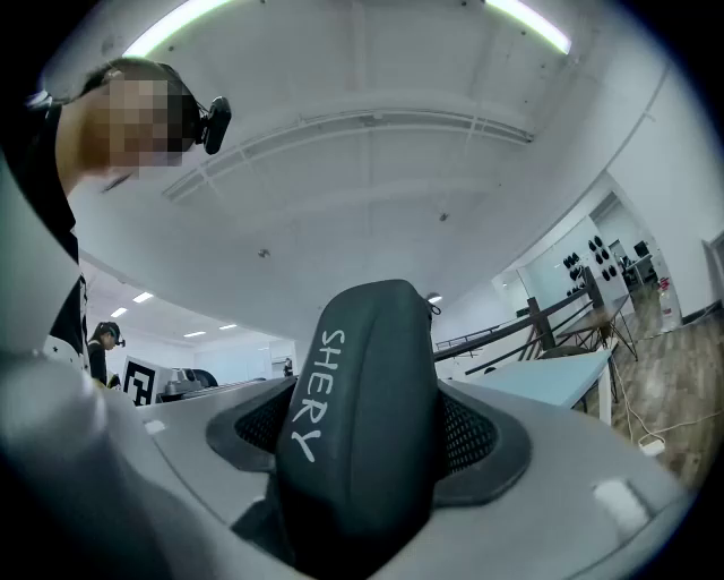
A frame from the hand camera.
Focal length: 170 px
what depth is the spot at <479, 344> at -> 1214 millimeters
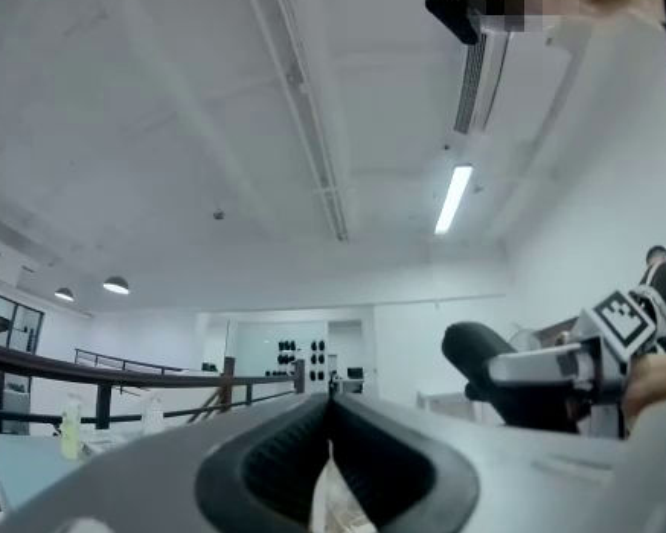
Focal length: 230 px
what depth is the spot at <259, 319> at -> 5978 millimeters
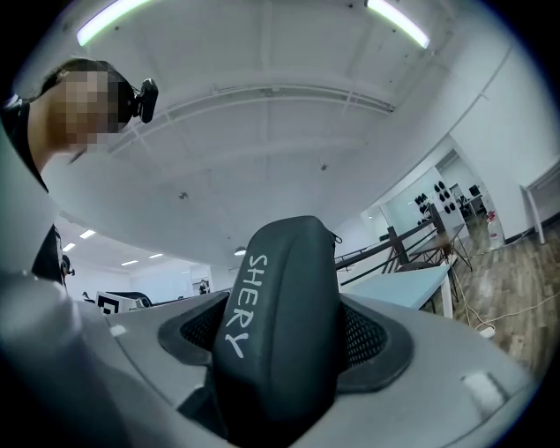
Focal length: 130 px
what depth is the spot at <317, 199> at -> 5677 millimeters
